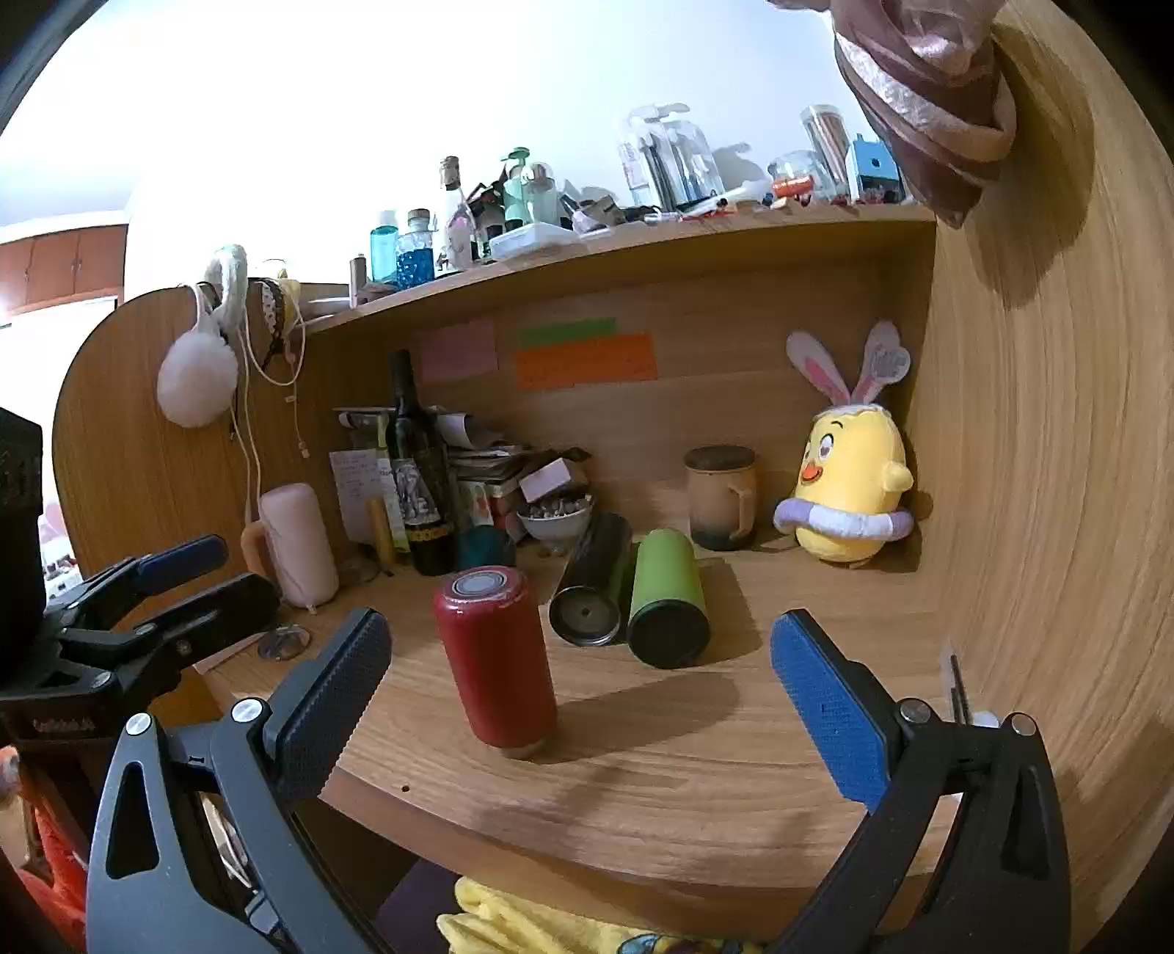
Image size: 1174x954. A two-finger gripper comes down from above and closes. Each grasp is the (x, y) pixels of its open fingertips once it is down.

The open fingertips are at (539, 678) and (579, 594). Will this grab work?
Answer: No

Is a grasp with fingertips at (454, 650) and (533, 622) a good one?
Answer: No

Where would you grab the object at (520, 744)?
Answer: [[426, 643], [556, 613]]

